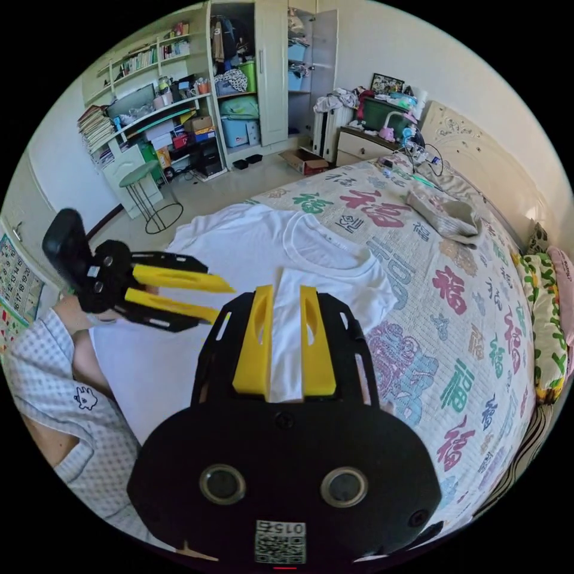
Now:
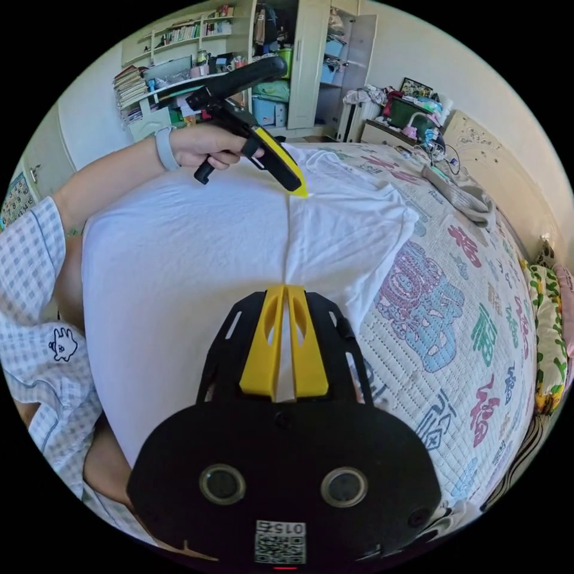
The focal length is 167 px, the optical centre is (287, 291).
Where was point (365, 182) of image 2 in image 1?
[345, 255]
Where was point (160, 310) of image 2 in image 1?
hidden
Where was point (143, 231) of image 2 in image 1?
[151, 350]
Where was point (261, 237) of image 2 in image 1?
hidden
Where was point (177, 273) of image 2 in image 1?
hidden
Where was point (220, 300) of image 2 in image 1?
hidden
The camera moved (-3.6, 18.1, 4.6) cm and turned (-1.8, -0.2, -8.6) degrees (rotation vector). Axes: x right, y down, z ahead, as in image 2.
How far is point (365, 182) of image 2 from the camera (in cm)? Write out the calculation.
Same point in image 1: (345, 255)
Lens distortion: too large to triangulate
Estimated depth ≈ 33.3 cm
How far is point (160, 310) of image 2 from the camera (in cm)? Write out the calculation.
Same point in image 1: hidden, so can't triangulate
Estimated depth ≈ 17.6 cm
